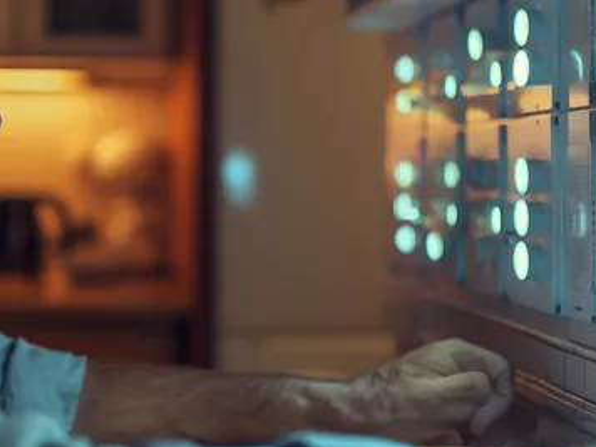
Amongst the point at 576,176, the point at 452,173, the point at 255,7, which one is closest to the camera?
the point at 576,176

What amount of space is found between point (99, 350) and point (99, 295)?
0.41 ft

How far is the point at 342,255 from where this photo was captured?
2411 millimetres

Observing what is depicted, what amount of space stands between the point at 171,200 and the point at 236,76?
0.56 meters

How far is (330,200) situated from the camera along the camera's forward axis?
7.91ft

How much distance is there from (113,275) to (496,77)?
72.4 inches

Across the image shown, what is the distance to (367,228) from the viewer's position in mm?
2410

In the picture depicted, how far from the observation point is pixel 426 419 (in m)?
0.94

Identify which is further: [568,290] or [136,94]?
[136,94]

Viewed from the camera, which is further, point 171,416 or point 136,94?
point 136,94

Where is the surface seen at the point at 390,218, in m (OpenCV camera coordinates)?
(0.09, -0.01, 1.30)

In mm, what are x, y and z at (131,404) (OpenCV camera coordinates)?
(-147, 160, 1101)

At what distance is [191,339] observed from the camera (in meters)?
2.52

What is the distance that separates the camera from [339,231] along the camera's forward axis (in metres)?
2.41

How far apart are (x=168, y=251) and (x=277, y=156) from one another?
1.82 feet

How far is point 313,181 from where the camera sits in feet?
7.87

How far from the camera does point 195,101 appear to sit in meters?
2.50

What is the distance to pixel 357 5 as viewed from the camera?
1.15 meters

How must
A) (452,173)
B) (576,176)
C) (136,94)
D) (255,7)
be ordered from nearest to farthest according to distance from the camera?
1. (576,176)
2. (452,173)
3. (255,7)
4. (136,94)

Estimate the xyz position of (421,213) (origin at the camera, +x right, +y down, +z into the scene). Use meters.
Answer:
(0.11, -0.01, 1.17)

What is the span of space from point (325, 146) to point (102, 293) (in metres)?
0.57

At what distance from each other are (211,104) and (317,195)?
0.28m

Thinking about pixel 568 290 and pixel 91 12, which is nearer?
pixel 568 290
